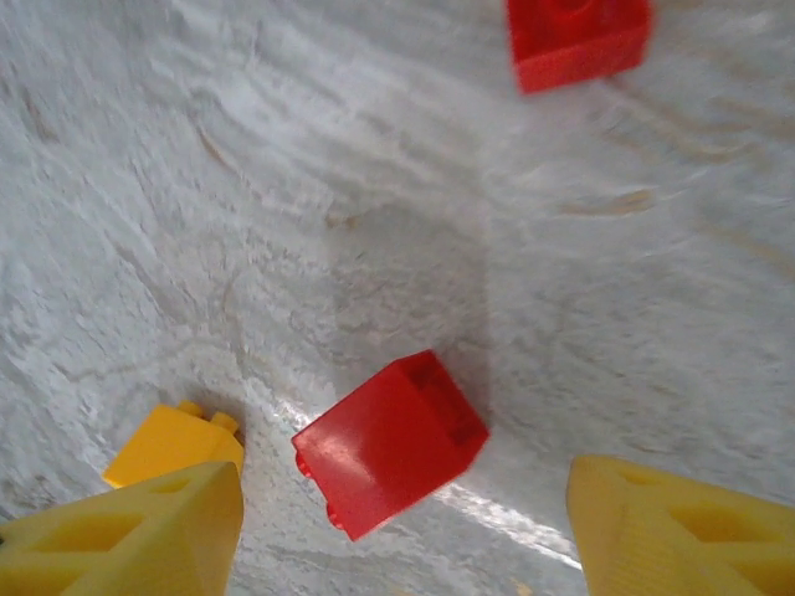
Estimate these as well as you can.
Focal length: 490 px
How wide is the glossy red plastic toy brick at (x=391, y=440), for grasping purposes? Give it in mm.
31 millimetres

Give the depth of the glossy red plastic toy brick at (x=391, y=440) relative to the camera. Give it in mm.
120 millimetres

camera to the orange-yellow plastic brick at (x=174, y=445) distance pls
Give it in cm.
15.9 centimetres

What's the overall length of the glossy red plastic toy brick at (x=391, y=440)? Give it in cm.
4.8 centimetres

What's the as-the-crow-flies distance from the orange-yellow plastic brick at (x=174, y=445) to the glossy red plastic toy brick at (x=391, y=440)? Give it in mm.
83 millimetres

